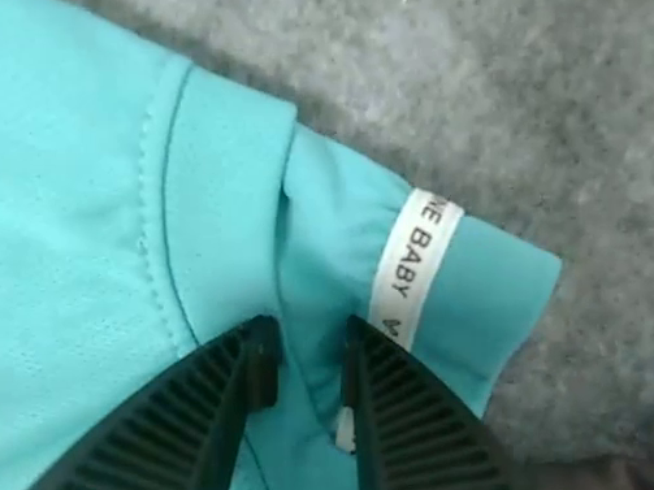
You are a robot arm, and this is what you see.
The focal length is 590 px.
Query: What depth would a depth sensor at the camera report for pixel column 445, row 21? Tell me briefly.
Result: The depth is 119 mm.
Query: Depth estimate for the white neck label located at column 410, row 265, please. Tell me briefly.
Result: Approximately 120 mm.
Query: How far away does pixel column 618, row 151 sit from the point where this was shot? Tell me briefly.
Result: That's 128 mm.
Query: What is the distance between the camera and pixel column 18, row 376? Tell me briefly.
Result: About 117 mm.
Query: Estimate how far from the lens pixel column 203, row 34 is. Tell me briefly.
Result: 113 mm.
